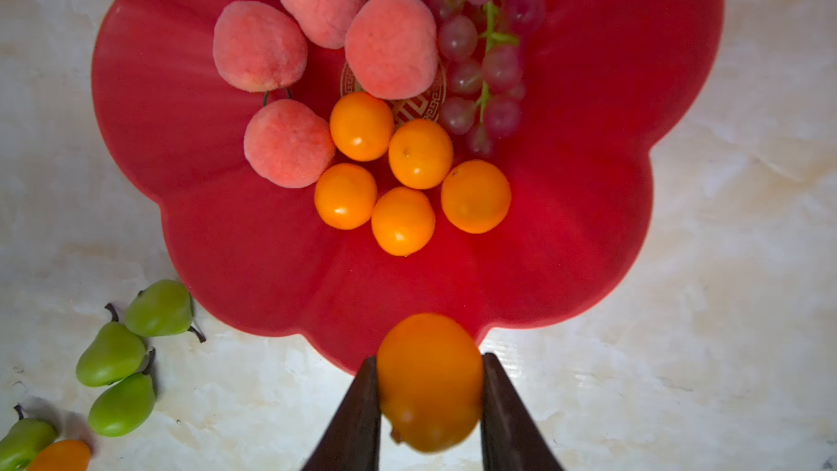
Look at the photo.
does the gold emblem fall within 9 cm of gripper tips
Nope

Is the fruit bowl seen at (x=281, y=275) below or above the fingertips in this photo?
Above

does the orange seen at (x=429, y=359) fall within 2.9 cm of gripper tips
Yep

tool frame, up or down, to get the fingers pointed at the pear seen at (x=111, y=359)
Down

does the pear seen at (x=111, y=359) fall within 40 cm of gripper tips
Yep

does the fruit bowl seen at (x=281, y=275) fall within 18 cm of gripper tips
Yep

